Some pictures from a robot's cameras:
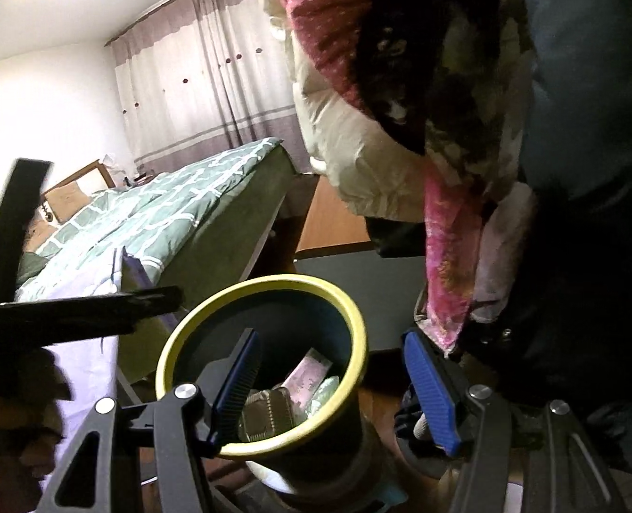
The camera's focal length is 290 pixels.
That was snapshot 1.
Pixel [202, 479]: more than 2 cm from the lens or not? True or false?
true
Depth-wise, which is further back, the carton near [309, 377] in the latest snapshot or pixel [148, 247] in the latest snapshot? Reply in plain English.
Pixel [148, 247] in the latest snapshot is further away.
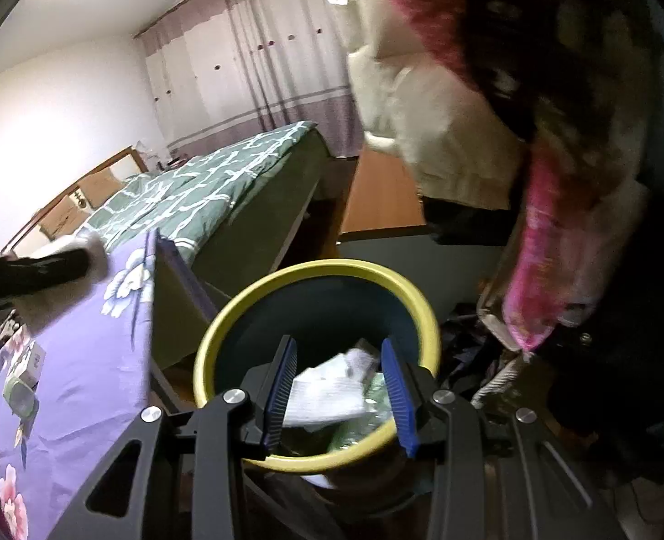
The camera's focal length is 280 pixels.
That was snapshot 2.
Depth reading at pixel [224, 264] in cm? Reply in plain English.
Roughly 90.6 cm.
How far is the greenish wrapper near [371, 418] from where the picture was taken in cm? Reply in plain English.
Somewhere near 25.0 cm.
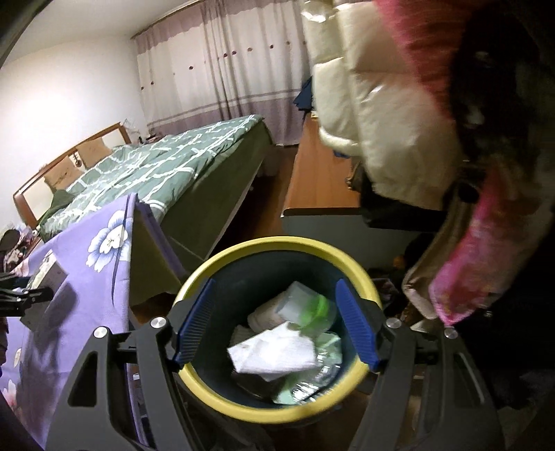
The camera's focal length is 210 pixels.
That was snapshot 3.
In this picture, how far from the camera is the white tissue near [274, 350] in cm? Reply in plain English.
23.4 cm from the camera.
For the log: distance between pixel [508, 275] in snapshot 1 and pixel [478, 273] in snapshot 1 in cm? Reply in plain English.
Roughly 2.1 cm.
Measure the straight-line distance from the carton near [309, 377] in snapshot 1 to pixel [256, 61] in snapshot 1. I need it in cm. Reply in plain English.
Just about 300.3 cm.
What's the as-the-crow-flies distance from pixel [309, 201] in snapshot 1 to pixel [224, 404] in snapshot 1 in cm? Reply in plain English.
Just about 243.2 cm.
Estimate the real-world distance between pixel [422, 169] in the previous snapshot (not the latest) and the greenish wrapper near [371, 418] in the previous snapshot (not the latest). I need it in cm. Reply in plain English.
It comes to 23.3 cm.
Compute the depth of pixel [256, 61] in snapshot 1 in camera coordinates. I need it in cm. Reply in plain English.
Somewhere near 239.3 cm.
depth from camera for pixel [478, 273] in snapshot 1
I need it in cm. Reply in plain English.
Roughly 17.0 cm.
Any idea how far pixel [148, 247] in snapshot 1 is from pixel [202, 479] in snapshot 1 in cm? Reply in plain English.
My estimate is 99.4 cm.
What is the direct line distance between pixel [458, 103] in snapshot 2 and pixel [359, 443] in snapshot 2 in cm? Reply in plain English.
Straight line: 23.9 cm.
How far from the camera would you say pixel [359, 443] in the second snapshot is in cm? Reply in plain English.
Pixel [359, 443] in the second snapshot sits about 16.3 cm away.
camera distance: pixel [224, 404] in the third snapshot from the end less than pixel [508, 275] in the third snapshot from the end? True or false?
true
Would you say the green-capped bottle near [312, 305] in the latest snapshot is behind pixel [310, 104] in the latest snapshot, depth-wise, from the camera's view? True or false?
false
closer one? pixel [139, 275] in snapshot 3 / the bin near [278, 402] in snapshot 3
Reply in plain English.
The bin near [278, 402] in snapshot 3, by the look of it.
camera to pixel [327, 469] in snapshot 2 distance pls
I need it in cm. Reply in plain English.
That's 15.4 cm.
